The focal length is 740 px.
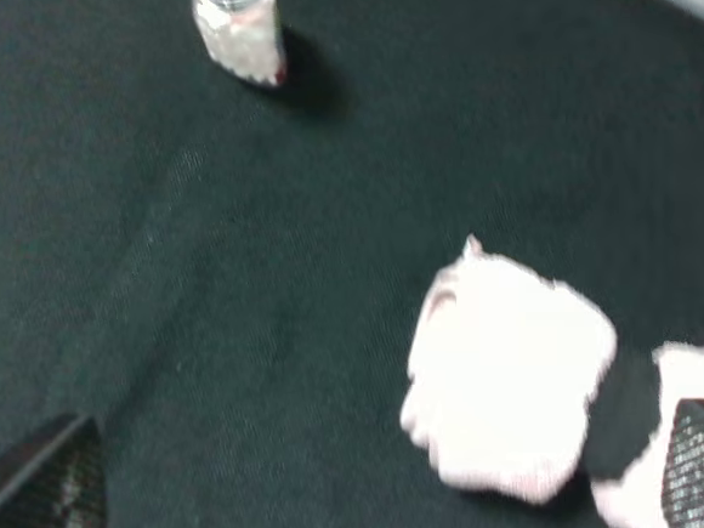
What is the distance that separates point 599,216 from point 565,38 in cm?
10.1

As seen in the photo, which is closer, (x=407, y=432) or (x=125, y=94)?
(x=407, y=432)

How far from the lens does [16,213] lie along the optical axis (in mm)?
385

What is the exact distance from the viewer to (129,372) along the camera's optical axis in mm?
370

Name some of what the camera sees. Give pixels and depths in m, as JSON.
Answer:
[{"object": "rolled pink towel", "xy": [507, 379], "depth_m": 0.297}]

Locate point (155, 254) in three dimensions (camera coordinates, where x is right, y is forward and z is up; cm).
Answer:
(-10.0, 38.1, 0.5)

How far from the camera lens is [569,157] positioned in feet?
1.284

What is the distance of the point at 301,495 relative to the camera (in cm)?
35.9

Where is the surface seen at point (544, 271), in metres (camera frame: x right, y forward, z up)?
(0.099, 0.380, -0.004)

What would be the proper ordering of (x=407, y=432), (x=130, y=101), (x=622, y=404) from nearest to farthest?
(x=622, y=404)
(x=407, y=432)
(x=130, y=101)

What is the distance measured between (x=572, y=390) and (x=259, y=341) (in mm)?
156

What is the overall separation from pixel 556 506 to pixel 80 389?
0.785ft

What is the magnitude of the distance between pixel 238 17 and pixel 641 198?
223 millimetres

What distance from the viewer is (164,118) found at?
1.294ft

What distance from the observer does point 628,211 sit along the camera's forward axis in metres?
0.386

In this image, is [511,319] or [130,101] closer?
[511,319]

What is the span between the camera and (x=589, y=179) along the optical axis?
389 millimetres

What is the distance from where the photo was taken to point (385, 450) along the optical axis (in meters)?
0.363
